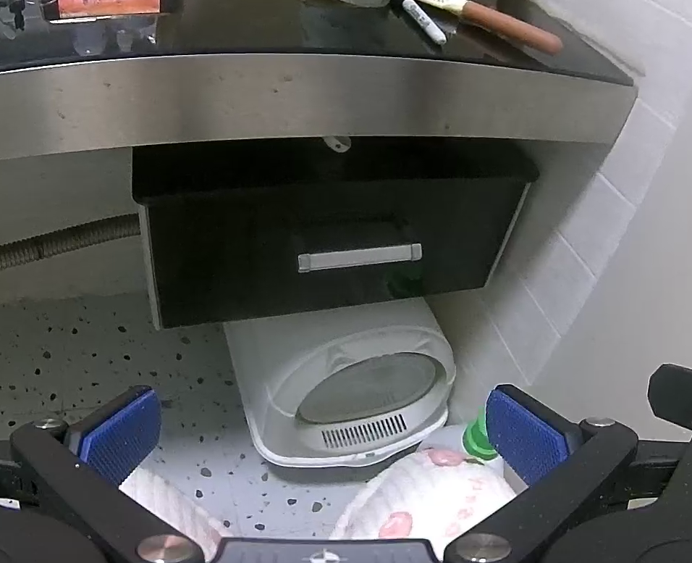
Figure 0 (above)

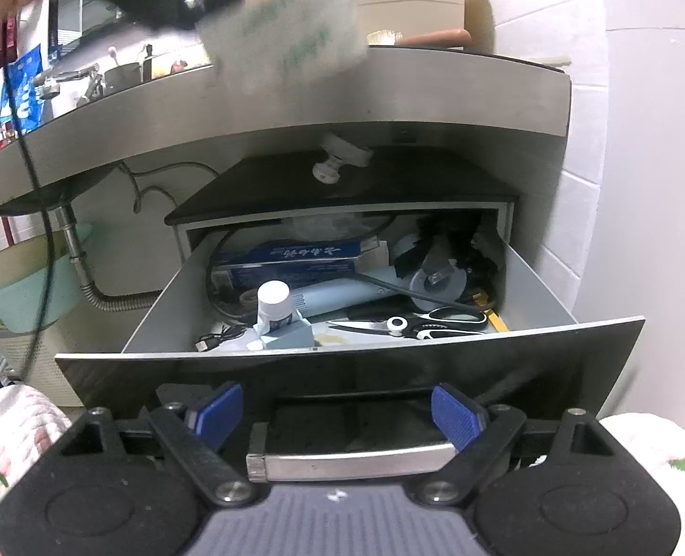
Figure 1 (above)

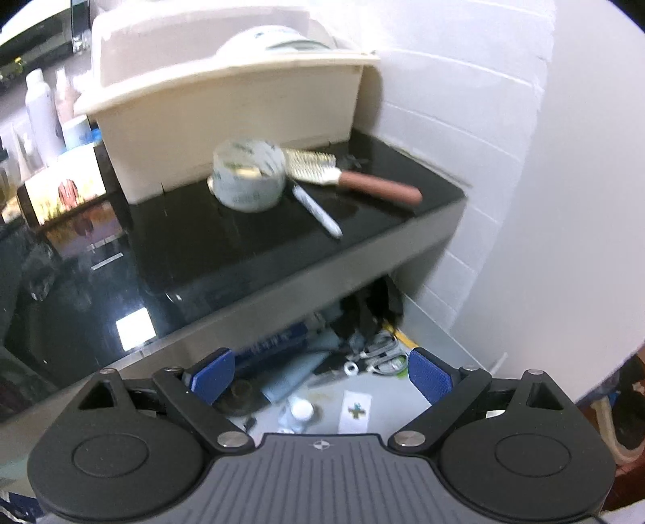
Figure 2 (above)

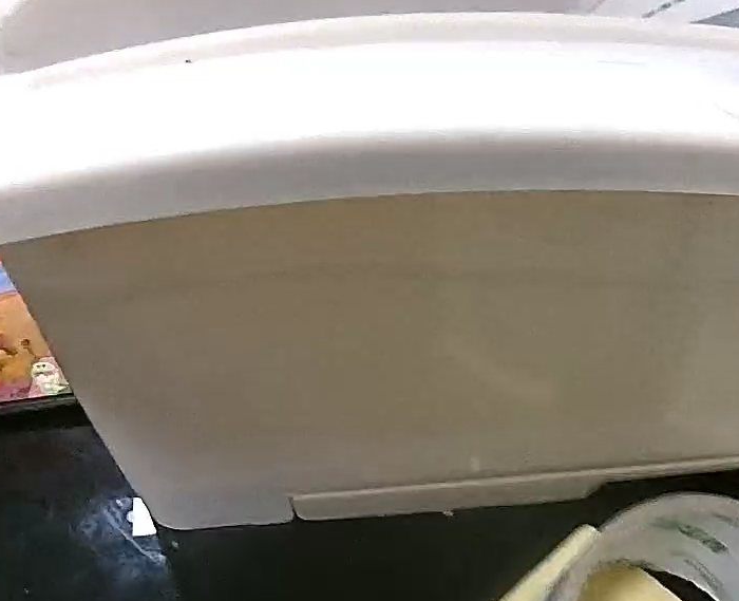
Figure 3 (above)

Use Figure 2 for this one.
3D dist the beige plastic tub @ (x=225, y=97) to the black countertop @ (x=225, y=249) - 191 millimetres
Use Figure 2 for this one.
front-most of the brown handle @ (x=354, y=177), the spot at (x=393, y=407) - the brown handle @ (x=354, y=177)
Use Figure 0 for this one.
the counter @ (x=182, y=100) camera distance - 328 millimetres
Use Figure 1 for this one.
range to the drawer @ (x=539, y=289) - 356 millimetres
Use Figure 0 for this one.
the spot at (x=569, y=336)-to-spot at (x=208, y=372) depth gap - 444 millimetres
